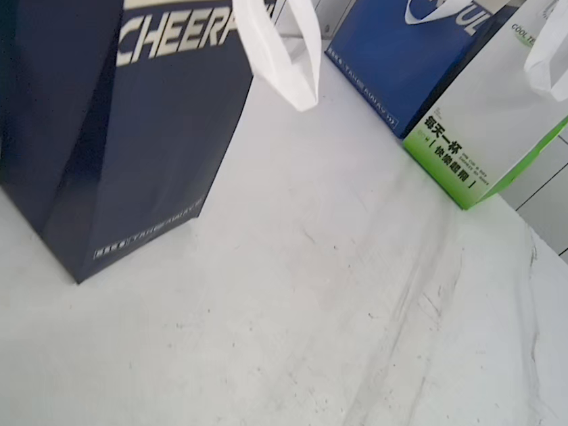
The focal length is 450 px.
(1) Is the surface at <462, 337> more distant from the camera than 30 centimeters? Reply YES or NO.
Solution: YES
(2) Could you figure out which of the surface at <389, 333> and the surface at <145, 164> is farther away?
Solution: surface at <389, 333>
(3) Estimate depth: the surface at <97, 270>. I need it in centimeters. Digits only.
Solution: 29.6
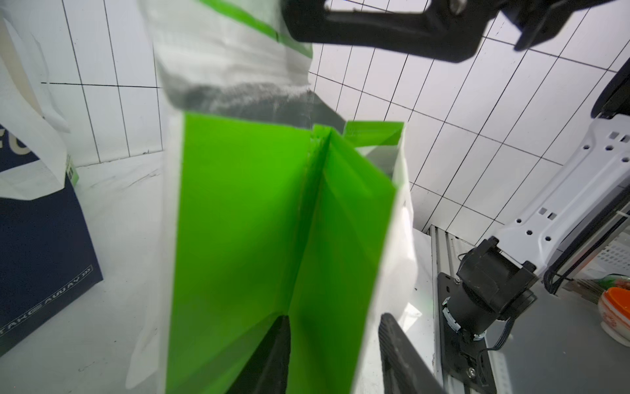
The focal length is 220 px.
(4) Is the surface at <86, 324> more distant from the camera than 12 centimeters? Reply YES or NO.
Solution: YES
(5) Could you figure out which of the surface at <563, 196> and the surface at <82, 25> is farther away?
Solution: surface at <82, 25>
(6) Estimate depth: the surface at <577, 56>. I need it in centimeters. Digits only.
Solution: 42.4
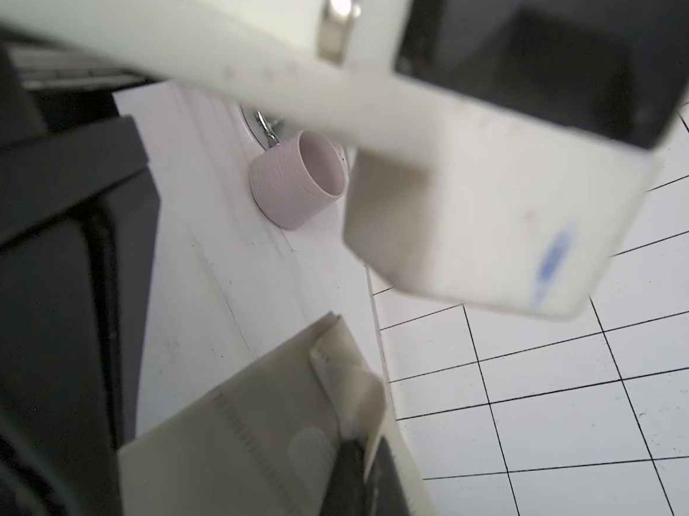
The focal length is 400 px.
(7) Is the surface at <548, 390> more distant from the camera than 20 centimeters? Reply YES or NO.
Solution: YES
(8) Could you figure out which of the surface at <648, 398> and the surface at <347, 485> is farther away?
Solution: surface at <648, 398>
(9) Estimate depth: the surface at <594, 440>. I need it in centimeters. Digits only.
Solution: 46.1
